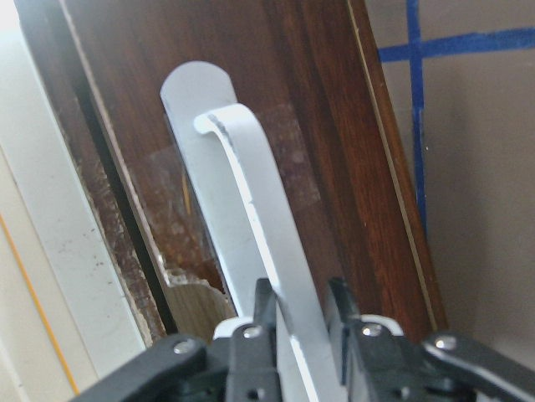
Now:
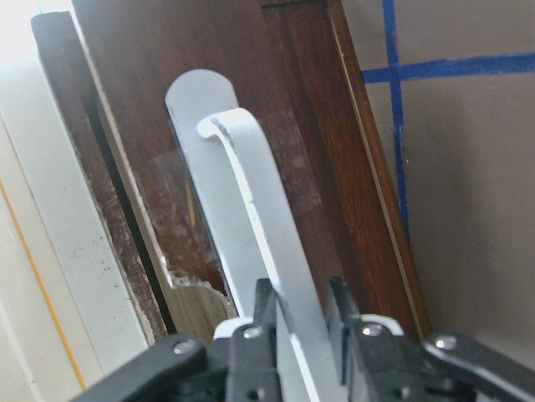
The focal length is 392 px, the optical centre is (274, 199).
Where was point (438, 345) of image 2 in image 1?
on the gripper
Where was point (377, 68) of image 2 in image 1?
[395, 45]
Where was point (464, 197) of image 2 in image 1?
[490, 187]
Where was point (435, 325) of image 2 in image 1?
[452, 323]
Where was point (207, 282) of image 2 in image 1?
[205, 280]
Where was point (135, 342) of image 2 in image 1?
[131, 343]
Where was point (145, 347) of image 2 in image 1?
[143, 348]
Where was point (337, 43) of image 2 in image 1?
[351, 18]
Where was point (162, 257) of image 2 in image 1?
[159, 256]
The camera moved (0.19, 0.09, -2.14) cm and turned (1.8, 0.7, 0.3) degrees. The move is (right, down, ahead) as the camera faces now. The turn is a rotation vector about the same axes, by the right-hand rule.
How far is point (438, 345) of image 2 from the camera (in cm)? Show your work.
In image 1: it moves with the camera, so can't triangulate
Estimated depth ~ 10.3 cm
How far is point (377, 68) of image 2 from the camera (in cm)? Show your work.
In image 1: (395, 45)
Lens distortion: small
With the camera's turn undone = (395, 45) rotated by (-1.8, -0.7, -0.3) degrees = (388, 59)
Shift in x = 388 - 377 = 11 px
Pixels from centre = 388 - 274 = 114 px
Depth = (focal length * move right - pixels from centre * move ahead) / shift = (392 * 0.19 - 114 * (-2.14)) / 11 = (74.48 - (-243.96)) / 11 = 318.44 / 11 = 28.9 cm
